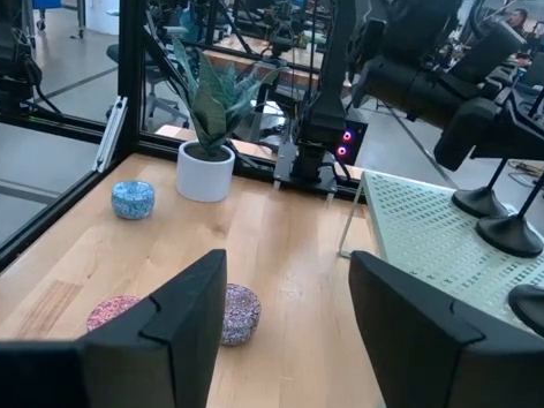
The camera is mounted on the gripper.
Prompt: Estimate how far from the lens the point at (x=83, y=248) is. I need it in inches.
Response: 18.5 inches.

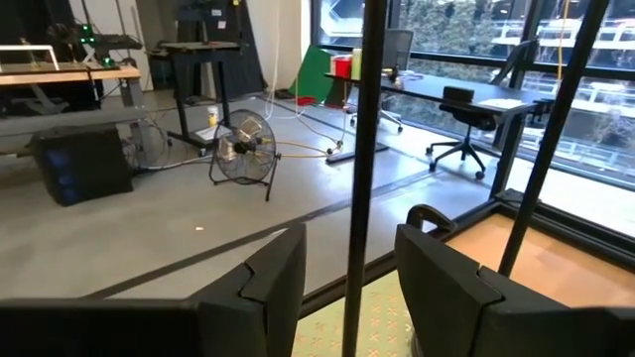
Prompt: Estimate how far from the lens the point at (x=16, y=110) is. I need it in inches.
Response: 87.8 inches.

